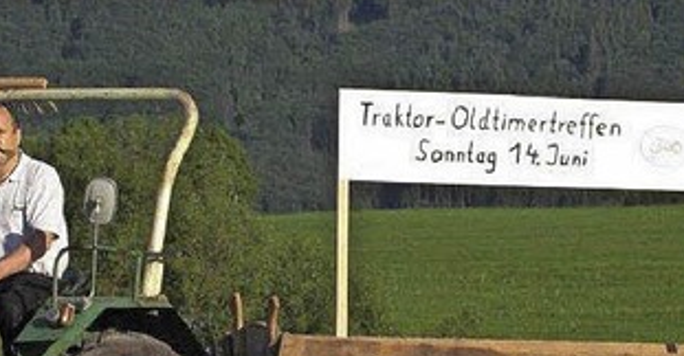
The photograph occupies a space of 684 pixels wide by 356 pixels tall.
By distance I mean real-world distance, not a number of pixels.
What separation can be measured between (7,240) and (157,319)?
902 mm

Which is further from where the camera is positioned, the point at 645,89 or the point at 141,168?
the point at 141,168

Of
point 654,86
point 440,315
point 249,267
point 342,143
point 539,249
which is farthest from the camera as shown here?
point 539,249

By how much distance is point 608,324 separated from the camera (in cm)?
5639

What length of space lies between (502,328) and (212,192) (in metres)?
12.3

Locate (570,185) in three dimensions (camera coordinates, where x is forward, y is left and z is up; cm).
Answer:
(1282, -127, -4)

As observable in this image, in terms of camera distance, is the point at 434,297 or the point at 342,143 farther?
the point at 434,297

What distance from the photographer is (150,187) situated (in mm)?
44682

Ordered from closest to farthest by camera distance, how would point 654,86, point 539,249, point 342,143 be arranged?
point 342,143 < point 654,86 < point 539,249

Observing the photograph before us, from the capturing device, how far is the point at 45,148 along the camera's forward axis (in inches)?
1837

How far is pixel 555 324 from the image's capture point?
183 feet

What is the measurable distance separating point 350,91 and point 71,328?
295 cm

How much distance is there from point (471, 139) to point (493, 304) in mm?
47621

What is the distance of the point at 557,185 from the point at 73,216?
2788cm

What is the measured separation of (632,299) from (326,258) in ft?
65.7

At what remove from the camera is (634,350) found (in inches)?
516

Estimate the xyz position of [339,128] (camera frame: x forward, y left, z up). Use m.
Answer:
(12.31, 0.01, 0.27)

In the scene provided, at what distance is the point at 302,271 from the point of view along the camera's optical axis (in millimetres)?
41619

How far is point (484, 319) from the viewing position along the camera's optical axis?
55.7 m

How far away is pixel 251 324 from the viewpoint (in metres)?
11.8

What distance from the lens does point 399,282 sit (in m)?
64.7

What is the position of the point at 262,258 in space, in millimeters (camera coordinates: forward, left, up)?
(42085, 1459, -1481)
